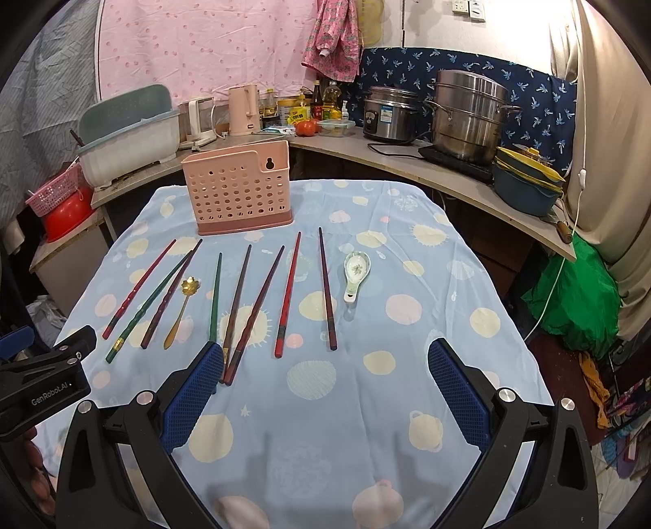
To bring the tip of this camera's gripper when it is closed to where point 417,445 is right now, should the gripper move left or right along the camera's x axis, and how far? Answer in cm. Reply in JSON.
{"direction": "right", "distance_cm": 7.8}

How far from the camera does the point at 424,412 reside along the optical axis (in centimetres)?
19.9

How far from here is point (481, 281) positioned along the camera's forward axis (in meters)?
0.338

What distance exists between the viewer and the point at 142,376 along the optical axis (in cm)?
21.2

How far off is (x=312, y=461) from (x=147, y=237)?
1.627 feet

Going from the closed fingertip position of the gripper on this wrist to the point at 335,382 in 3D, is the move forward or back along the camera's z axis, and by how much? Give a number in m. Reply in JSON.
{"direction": "forward", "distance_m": 0.101}

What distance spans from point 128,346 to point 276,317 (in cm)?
20.7

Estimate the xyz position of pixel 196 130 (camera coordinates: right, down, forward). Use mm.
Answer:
(-537, -587, 813)

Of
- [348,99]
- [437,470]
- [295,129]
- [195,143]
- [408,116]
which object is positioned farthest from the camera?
[348,99]

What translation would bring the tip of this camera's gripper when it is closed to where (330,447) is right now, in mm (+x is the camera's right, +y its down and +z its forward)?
(1, 112, 50)

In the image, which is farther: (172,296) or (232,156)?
(232,156)

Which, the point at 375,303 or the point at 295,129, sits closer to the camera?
the point at 375,303

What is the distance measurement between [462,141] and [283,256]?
73.2cm

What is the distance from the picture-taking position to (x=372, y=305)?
1.028 ft

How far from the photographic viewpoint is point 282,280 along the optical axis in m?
0.348

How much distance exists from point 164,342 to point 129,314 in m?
0.094

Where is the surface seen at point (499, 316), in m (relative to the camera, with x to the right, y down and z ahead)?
(0.234, 0.058, 0.283)

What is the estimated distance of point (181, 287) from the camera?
33.0 cm

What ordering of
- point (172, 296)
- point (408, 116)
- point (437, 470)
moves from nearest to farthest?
point (437, 470)
point (172, 296)
point (408, 116)

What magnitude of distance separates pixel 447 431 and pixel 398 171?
2.261 ft

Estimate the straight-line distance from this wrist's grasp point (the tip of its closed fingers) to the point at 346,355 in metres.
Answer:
0.139

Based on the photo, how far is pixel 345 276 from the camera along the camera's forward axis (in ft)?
1.161

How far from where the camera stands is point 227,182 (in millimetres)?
386

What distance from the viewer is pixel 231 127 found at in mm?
981

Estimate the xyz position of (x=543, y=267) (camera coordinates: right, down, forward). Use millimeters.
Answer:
(662, -19, 565)

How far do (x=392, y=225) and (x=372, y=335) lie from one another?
246 mm
